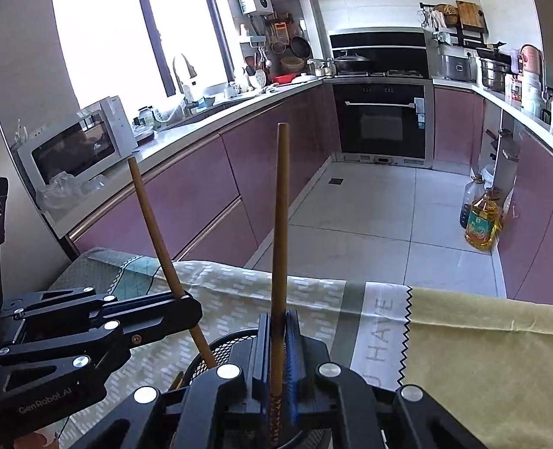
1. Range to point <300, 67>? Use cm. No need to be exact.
224cm or so.
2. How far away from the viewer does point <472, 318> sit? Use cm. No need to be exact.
That's 21cm.
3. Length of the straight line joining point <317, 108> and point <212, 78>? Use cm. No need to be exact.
About 88cm apart.
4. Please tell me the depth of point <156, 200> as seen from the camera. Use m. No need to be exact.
0.81m or so.
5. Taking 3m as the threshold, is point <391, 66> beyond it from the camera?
no
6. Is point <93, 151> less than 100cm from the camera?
yes
